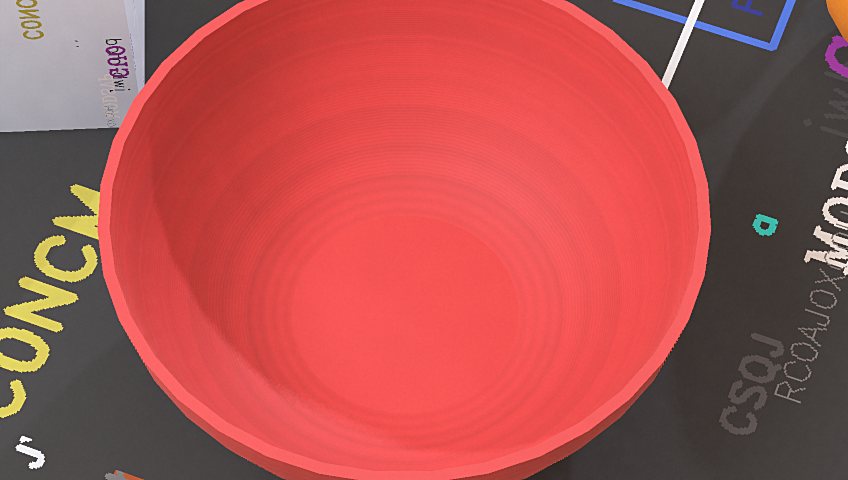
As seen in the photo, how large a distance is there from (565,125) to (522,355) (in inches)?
2.51

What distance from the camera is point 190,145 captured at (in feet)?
2.31

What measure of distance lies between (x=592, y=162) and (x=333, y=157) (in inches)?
2.82

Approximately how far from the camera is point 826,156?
2.431 ft

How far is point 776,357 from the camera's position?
708 mm

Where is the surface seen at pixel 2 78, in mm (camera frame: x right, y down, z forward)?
(-115, -44, 721)

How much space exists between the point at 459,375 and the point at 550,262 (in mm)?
42

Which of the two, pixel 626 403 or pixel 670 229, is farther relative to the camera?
pixel 670 229

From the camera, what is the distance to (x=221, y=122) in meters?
0.71

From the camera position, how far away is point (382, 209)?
726 mm

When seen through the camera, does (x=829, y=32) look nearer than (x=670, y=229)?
No

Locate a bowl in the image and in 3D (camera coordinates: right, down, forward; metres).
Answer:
[404,234], at (-0.005, -0.002, 0.723)

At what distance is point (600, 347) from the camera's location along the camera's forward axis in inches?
27.22

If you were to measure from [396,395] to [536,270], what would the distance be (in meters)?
0.05

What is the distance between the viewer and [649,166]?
2.279ft

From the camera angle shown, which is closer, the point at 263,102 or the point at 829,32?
the point at 263,102

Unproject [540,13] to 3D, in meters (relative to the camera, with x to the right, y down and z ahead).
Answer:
(0.031, -0.060, 0.702)

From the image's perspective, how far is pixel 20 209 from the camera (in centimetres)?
73.1
